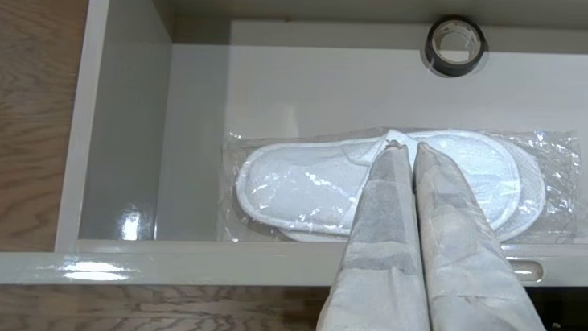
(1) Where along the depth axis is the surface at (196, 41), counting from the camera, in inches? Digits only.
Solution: 23.8
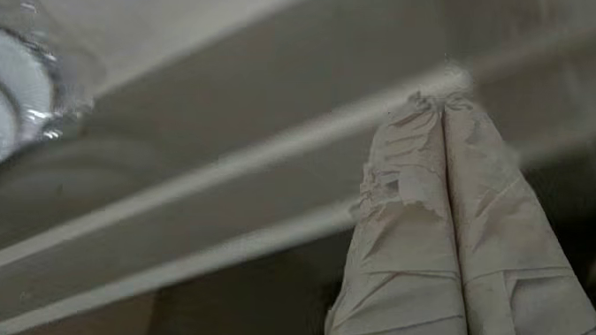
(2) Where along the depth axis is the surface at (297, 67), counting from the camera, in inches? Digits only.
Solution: 16.2
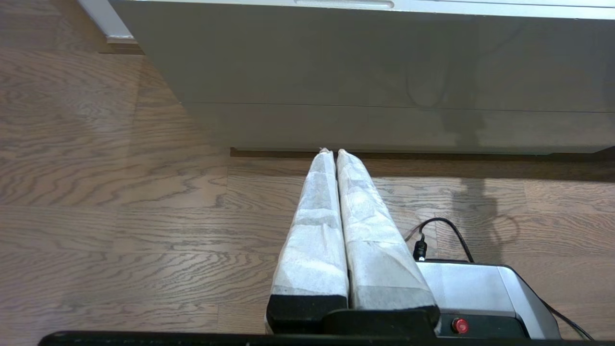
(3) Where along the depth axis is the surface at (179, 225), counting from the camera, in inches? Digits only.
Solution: 35.7
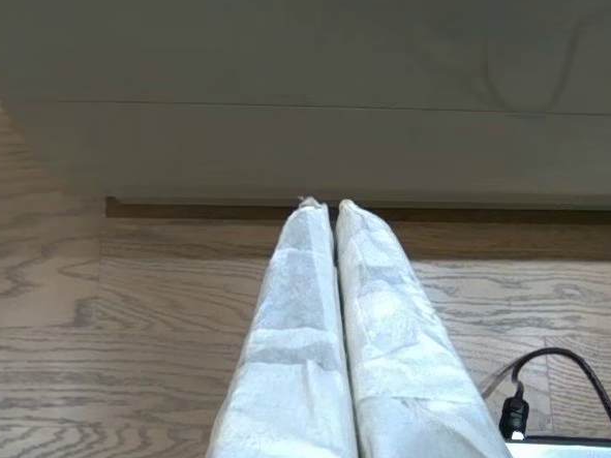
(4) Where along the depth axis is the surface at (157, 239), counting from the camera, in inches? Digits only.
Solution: 37.7
